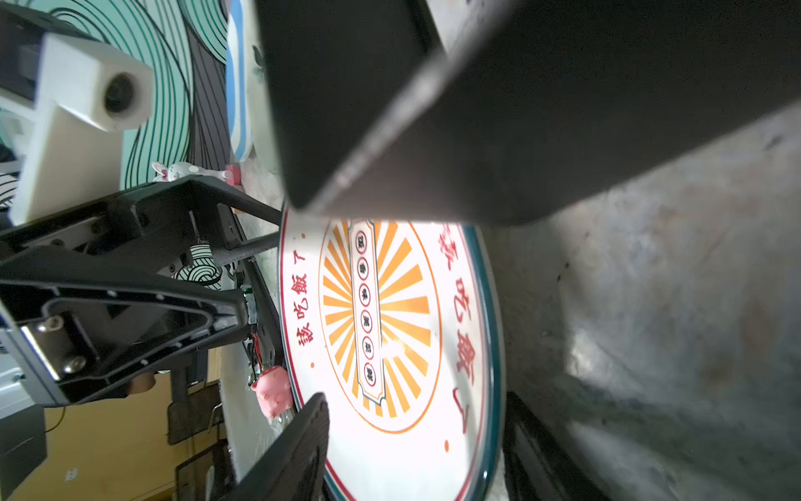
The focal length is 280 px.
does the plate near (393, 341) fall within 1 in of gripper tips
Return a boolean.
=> False
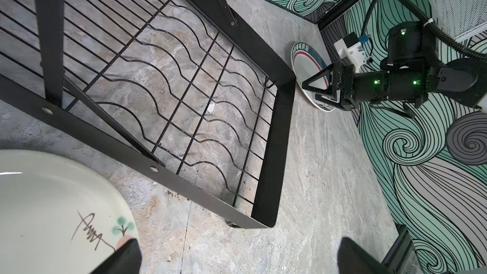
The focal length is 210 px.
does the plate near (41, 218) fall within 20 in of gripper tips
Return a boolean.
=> True
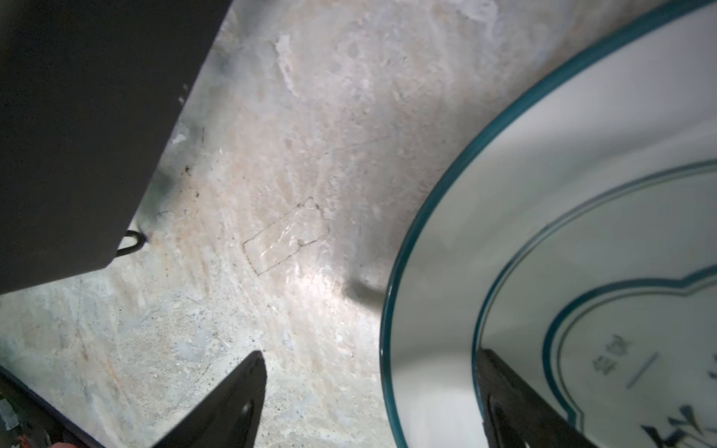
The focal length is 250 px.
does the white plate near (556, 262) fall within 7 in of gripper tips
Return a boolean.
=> True
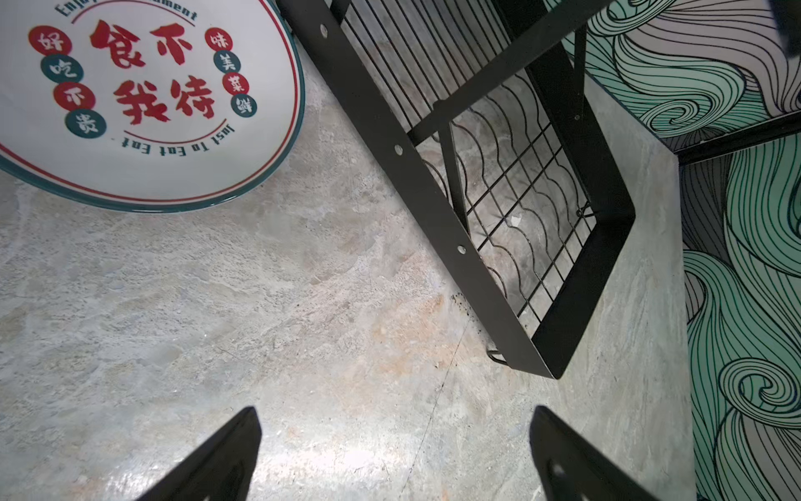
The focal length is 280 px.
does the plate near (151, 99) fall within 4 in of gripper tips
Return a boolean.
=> False
